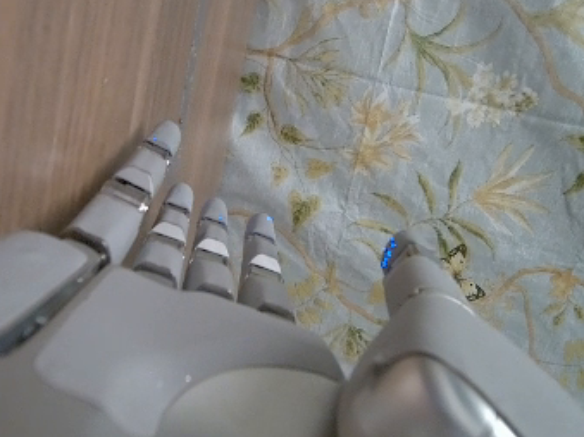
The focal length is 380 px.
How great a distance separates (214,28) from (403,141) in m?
0.327

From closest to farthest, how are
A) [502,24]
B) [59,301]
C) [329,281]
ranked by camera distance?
[59,301], [502,24], [329,281]

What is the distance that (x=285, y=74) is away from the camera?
522 mm

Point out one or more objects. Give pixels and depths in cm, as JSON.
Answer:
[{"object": "floral curtain", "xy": [545, 107], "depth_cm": 53.4}]

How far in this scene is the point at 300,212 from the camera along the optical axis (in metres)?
0.564

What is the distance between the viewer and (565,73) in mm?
521

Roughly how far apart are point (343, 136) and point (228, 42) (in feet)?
0.751

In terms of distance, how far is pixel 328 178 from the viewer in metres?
0.553

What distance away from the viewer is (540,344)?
649mm

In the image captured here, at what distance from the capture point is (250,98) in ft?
1.736

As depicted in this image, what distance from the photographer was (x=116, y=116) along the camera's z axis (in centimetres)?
15.4

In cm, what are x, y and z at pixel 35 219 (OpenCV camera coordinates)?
(-8.5, 0.0, 11.6)

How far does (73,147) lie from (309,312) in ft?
1.692

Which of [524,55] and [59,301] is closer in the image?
[59,301]

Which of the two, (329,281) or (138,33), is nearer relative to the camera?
(138,33)

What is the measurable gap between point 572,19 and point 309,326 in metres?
0.502

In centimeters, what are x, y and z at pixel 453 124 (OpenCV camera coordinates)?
(21.0, -11.6, 53.6)

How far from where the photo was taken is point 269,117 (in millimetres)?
534
